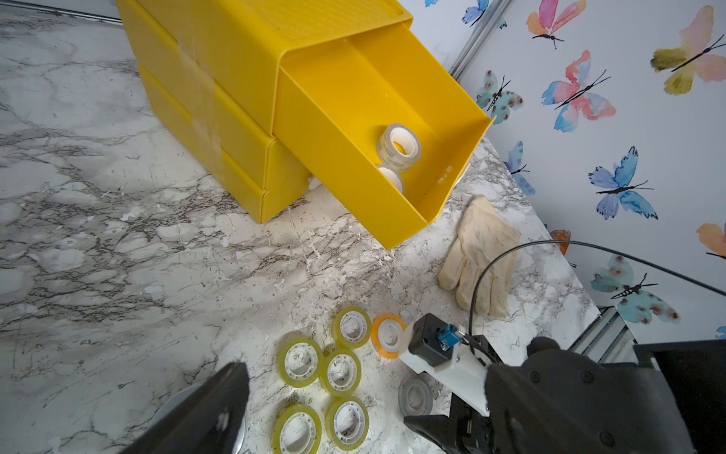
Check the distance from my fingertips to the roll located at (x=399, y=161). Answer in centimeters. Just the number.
20.2
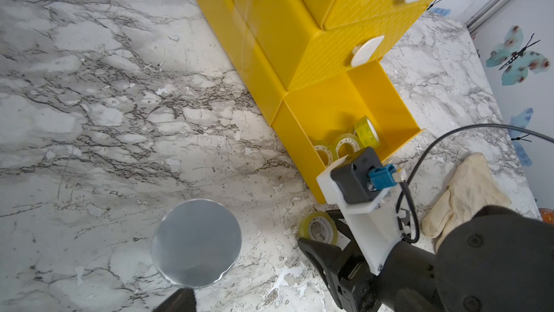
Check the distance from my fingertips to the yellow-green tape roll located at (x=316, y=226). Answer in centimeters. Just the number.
18.2
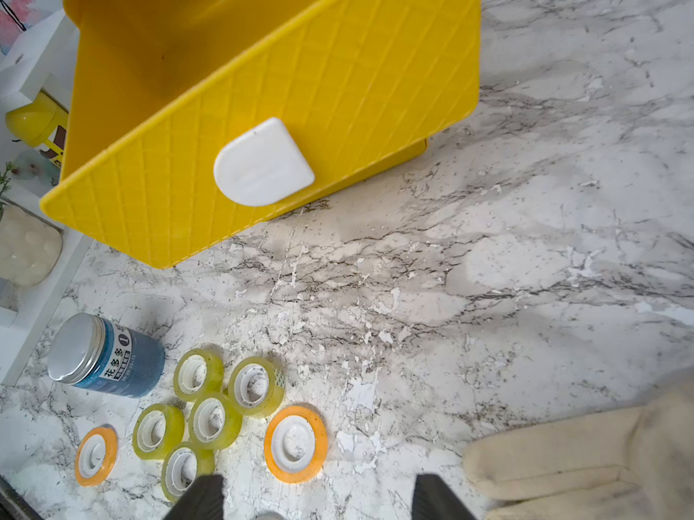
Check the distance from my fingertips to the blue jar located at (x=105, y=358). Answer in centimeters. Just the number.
29.0
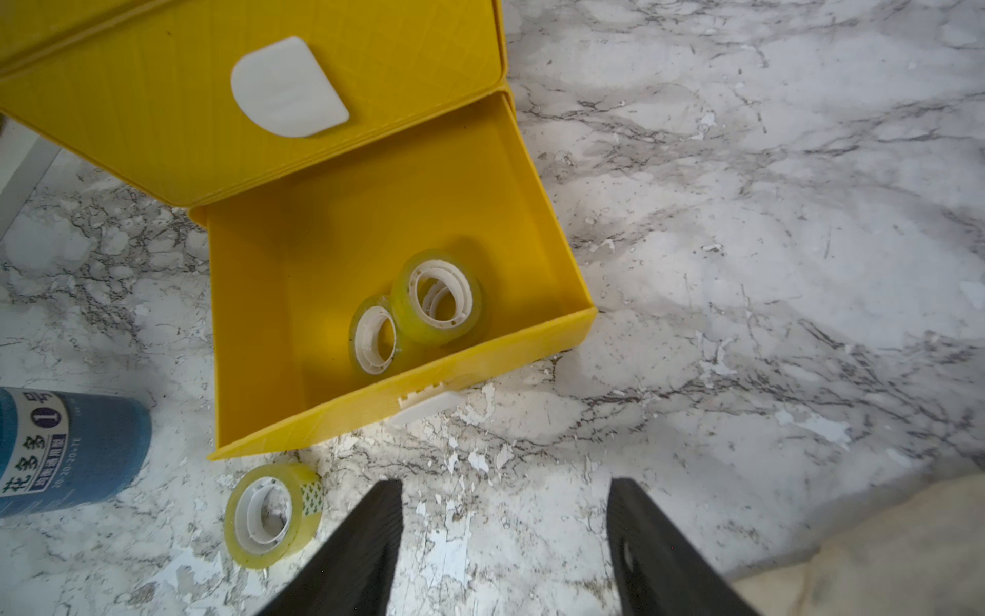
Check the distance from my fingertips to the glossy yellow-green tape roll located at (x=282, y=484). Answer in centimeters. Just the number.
16.1
